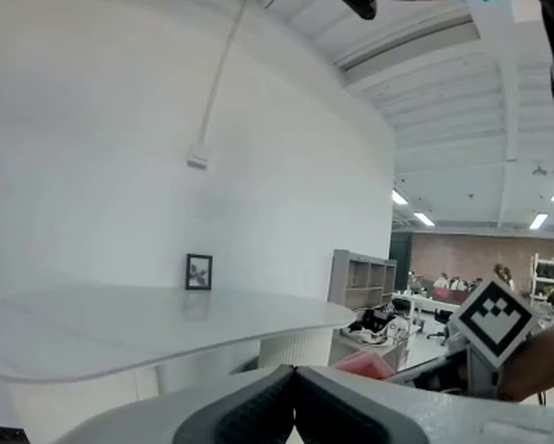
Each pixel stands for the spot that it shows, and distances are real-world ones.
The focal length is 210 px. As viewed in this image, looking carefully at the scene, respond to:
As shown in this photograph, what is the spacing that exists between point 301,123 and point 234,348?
55.55 inches

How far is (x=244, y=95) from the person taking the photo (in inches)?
43.44

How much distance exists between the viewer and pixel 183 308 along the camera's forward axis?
576 mm

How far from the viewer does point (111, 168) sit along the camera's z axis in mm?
717

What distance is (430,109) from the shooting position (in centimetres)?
185.4

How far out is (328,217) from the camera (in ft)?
4.802

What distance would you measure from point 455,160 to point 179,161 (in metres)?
3.397

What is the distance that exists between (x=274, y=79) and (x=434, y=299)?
3852 millimetres

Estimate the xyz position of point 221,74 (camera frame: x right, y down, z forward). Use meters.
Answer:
(-0.290, -0.777, 1.024)

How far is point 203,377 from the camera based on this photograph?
2.794ft

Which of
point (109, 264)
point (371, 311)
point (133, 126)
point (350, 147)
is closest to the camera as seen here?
point (109, 264)

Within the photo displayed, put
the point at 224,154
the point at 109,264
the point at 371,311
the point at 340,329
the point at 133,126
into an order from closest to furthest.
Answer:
the point at 109,264 < the point at 133,126 < the point at 224,154 < the point at 340,329 < the point at 371,311

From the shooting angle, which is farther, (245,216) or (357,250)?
(357,250)

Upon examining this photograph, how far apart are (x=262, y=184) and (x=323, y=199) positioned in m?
0.503

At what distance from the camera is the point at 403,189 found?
3941 millimetres

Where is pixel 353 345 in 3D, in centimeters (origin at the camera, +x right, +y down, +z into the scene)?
(49.4, 78.5, 115.1)

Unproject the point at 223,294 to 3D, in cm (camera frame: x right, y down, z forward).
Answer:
(-23.5, 30.5, 85.2)

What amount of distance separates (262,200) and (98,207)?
2.448ft

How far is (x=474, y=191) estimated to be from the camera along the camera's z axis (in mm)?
3015

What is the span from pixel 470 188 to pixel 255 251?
162.59 inches

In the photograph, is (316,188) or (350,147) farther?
(350,147)

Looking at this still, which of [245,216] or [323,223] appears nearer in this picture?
[245,216]

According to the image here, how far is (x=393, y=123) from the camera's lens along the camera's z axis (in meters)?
2.264
